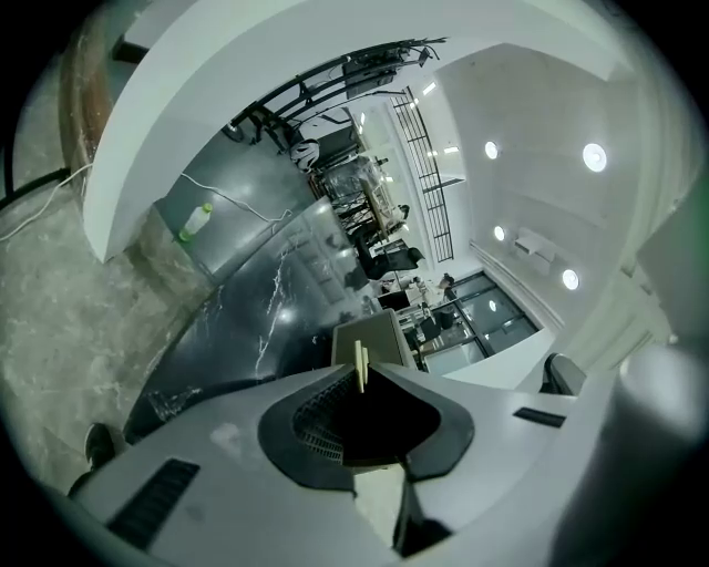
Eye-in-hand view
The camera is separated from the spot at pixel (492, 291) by 18 feet.
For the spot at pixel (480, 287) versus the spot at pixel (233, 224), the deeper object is the spot at pixel (480, 287).
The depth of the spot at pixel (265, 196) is 4 feet.
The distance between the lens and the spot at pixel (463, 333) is 16 feet.
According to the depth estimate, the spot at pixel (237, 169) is 3 feet from the camera.
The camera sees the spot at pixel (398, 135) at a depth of 14 feet.
